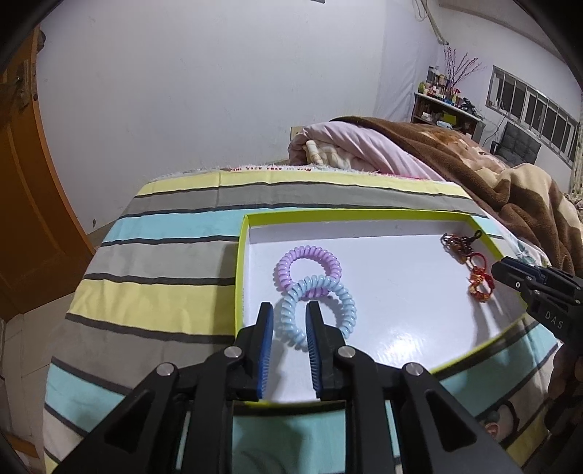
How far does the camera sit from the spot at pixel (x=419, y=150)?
Approx. 48.3 cm

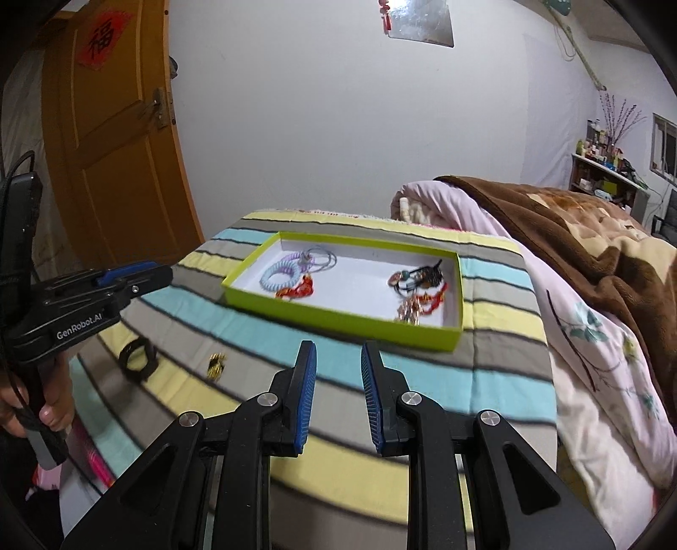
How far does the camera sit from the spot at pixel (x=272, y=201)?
Approx. 132.0 cm

